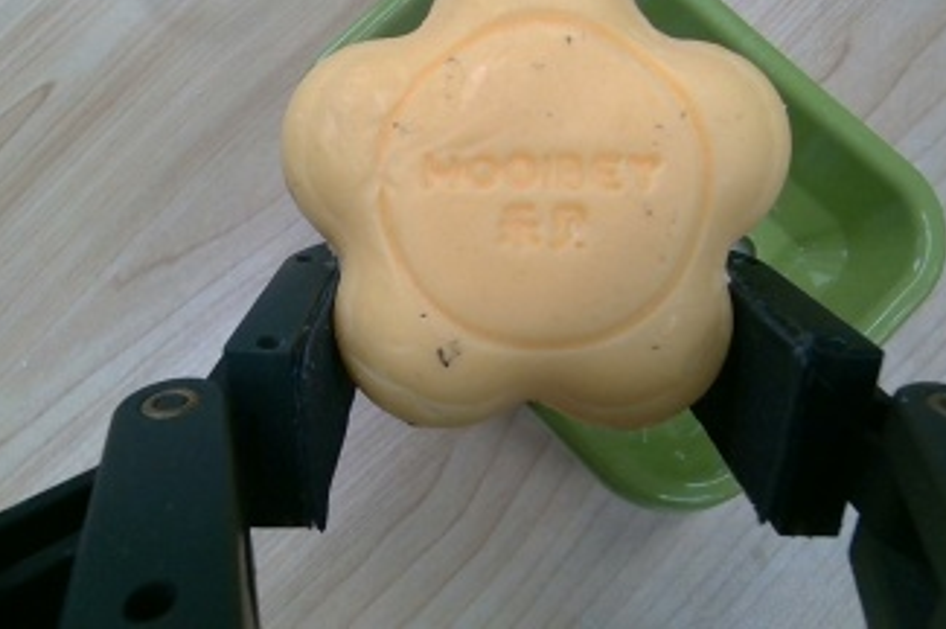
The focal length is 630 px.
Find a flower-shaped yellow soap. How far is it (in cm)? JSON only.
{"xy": [537, 149], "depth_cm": 6.3}
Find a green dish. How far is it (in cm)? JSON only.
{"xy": [851, 237], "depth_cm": 14.3}
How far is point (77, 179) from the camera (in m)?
0.173
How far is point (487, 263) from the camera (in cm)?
6.4
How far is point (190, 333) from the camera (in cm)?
16.6
